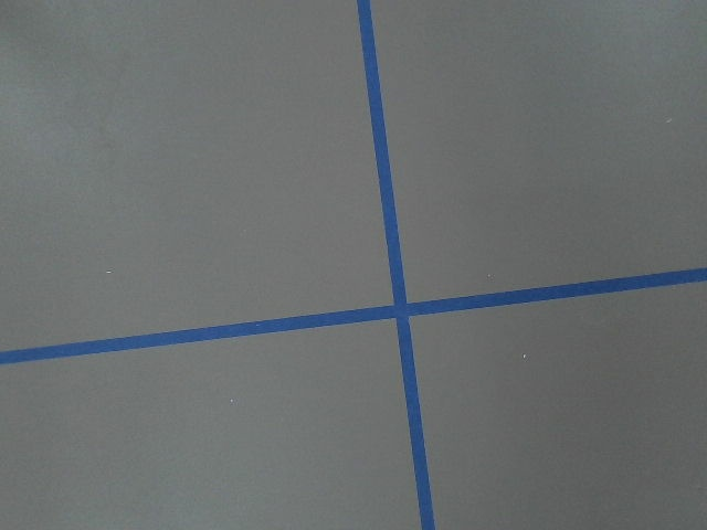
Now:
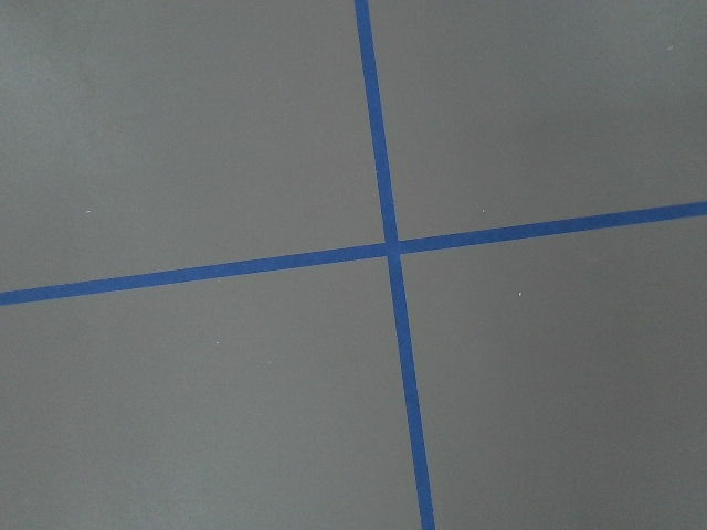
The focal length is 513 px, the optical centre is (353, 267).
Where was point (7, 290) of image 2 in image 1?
[27, 347]
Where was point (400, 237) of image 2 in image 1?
[408, 300]
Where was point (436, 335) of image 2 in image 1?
[444, 395]
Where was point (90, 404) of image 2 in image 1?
[106, 459]
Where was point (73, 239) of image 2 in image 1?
[92, 298]
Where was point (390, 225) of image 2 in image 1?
[399, 288]
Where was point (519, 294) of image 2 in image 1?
[524, 356]
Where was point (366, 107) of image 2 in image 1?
[376, 175]
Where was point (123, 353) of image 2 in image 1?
[139, 410]
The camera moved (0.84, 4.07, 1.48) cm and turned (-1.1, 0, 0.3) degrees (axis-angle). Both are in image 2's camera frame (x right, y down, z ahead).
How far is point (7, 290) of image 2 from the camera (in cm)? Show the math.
Same point in image 1: (27, 347)
Lens distortion: small
Corrected for the turn = (27, 347) rotated by (1.1, 0, -0.3) degrees = (28, 339)
Shift in y = 339 - 290 = 49 px
Pixels from centre = 339 - 267 = 72 px
Depth = (focal length × move down - pixels from centre × move ahead) / shift = (513 × 4.07 - 72 × 1.48) / 49 = (2087.91 - 106.56) / 49 = 1981.35 / 49 = 40.4 cm
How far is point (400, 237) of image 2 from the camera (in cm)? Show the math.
Same point in image 1: (408, 300)
Lens distortion: small
Corrected for the turn = (408, 300) rotated by (1.1, 0, -0.3) degrees = (408, 290)
Shift in y = 290 - 237 = 53 px
Pixels from centre = 290 - 267 = 23 px
Depth = (focal length × move down - pixels from centre × move ahead) / shift = (513 × 4.07 - 23 × 1.48) / 53 = (2087.91 - 34.04) / 53 = 2053.87 / 53 = 38.8 cm
